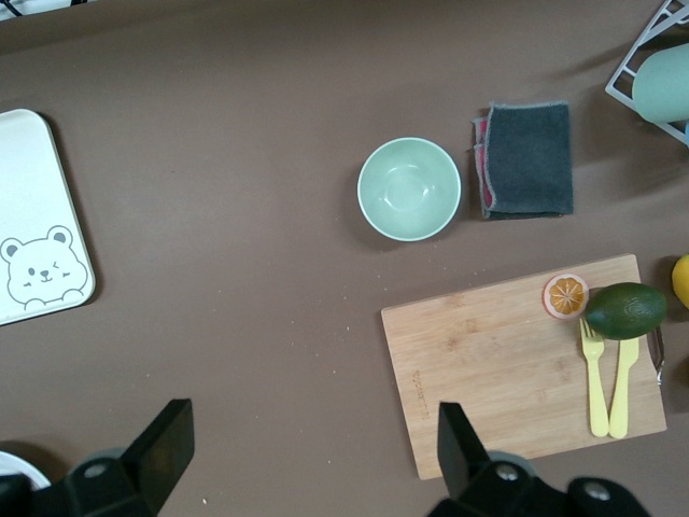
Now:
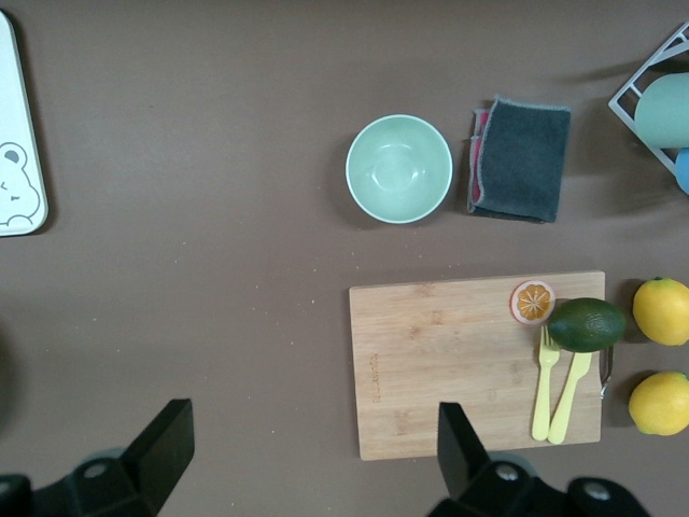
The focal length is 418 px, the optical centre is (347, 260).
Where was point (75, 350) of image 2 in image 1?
[135, 407]
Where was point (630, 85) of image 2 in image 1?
[623, 68]
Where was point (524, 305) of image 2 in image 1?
[558, 300]
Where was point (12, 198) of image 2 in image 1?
[64, 275]
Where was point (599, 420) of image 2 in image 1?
[661, 407]
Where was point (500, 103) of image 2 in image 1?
[496, 109]
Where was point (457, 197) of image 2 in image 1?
[470, 206]
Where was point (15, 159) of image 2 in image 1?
[63, 240]
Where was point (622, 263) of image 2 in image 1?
[652, 242]
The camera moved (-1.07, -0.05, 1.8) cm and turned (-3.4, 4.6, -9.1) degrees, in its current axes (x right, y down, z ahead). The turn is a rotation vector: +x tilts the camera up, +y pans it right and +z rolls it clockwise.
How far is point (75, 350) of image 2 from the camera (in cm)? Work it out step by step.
In image 1: (135, 407)
Lens distortion: small
Corrected for the turn = (135, 407) rotated by (3.4, -4.6, 9.1) degrees = (75, 347)
Parallax in y = 347 - 350 = -3 px, too small to triangulate
Estimated depth ≈ 54.6 cm
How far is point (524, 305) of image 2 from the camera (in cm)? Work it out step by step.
In image 1: (558, 300)
Lens distortion: small
Corrected for the turn = (558, 300) rotated by (3.4, -4.6, 9.1) degrees = (510, 303)
Parallax in x = 510 - 524 = -14 px
Pixels from centre = 510 - 347 = 163 px
Depth = (focal length · move right - pixels from centre · move ahead) / parallax = (418 · (-1.07) - 163 · 1.8) / (-14) = (-447.26 - 293.4) / (-14) = -740.66 / (-14) = 52.9 cm
